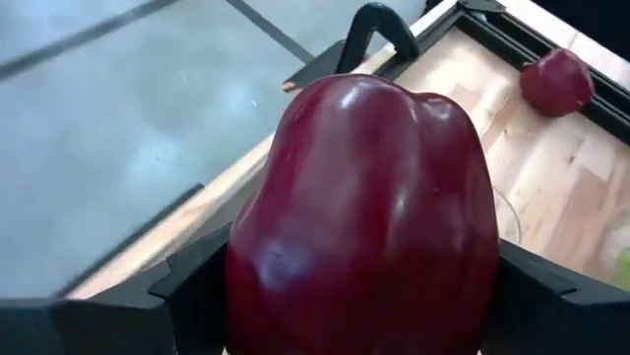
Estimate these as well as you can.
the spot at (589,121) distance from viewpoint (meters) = 0.427
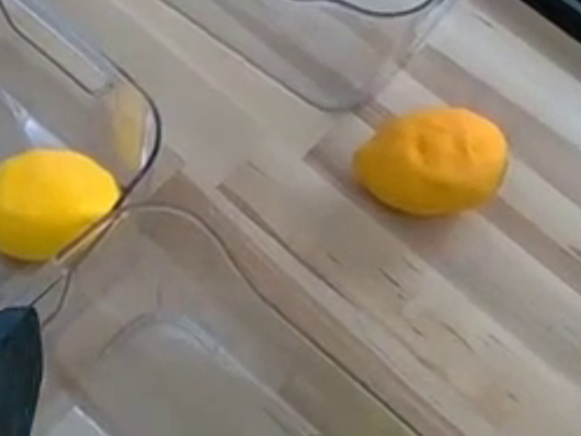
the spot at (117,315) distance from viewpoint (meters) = 0.381
